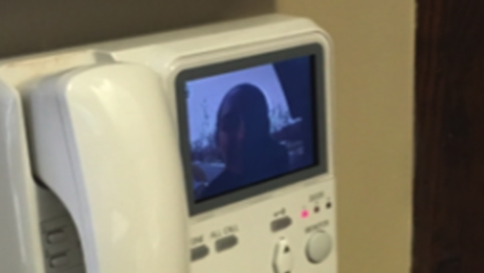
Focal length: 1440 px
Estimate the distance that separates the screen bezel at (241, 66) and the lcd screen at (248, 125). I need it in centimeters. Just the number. 3.4
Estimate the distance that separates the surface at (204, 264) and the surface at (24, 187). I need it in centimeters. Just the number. 12.3
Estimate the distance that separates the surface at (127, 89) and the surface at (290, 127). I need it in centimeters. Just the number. 15.1
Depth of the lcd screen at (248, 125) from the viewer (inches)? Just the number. 29.3
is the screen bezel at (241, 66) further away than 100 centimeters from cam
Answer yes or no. No.
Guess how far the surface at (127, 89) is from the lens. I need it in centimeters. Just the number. 64.1
